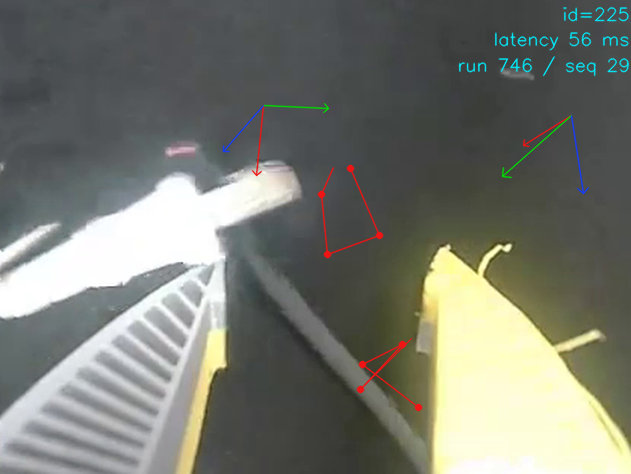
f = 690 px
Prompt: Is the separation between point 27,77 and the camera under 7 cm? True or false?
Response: false

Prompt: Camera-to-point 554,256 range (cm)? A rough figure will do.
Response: 17 cm

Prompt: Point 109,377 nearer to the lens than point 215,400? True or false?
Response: true

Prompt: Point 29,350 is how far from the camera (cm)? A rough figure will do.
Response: 13 cm

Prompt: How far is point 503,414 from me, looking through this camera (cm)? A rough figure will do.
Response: 9 cm

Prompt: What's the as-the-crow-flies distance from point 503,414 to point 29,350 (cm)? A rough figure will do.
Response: 9 cm

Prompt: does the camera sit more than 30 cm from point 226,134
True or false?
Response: false

